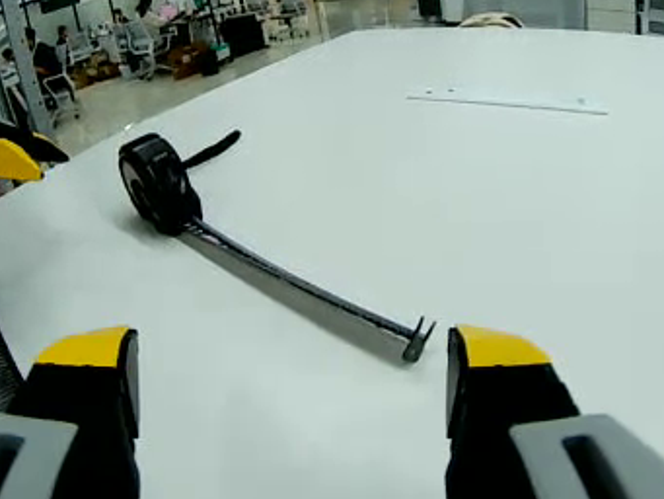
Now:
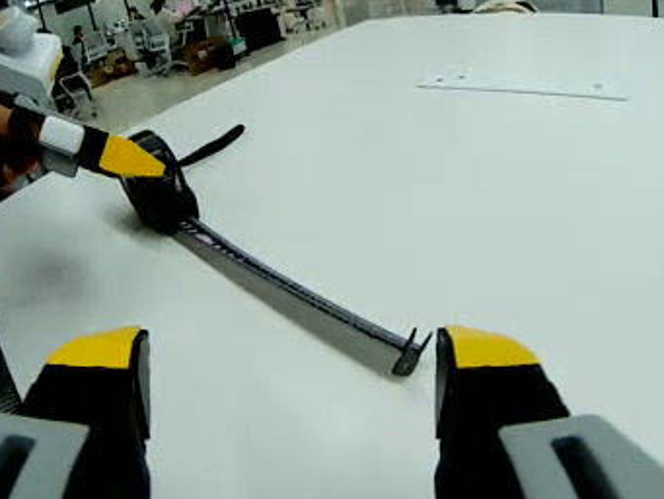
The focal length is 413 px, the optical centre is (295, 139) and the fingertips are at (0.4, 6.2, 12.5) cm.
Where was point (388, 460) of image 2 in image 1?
[393, 451]
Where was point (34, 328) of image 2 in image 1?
[35, 325]
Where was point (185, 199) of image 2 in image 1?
[190, 201]
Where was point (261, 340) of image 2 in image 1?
[272, 333]
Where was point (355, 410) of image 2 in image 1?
[360, 401]
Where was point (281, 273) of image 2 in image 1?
[288, 272]
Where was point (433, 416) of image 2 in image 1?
[444, 412]
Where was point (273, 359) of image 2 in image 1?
[285, 351]
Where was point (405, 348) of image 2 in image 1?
[413, 336]
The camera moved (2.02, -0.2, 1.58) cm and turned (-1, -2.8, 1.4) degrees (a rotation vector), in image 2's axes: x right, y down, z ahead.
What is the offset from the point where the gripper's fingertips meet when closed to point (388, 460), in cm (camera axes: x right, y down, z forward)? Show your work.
Match in image 1: (393, 451)
Lens distortion: too large to triangulate
Estimated depth: about 13.6 cm
Right of the camera: about 4.0 cm
Down from the camera: about 13.9 cm
From the fingertips = (right, down, depth) - fingertips = (4.0, 13.9, 13.6) - (0.4, 6.2, 12.5) = (3.6, 7.7, 1.1) cm
If I closed now, would that point be between the fingertips? no
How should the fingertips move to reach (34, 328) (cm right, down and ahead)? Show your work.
Match in image 1: (35, 325)
Lens distortion: too large to triangulate
Estimated depth: about 25.6 cm
Right of the camera: about -20.8 cm
Down from the camera: about 15.0 cm
From the fingertips = (right, down, depth) - fingertips = (-20.8, 15.0, 25.6) - (0.4, 6.2, 12.5) = (-21.2, 8.8, 13.1) cm
If I closed now, would that point be between the fingertips? no
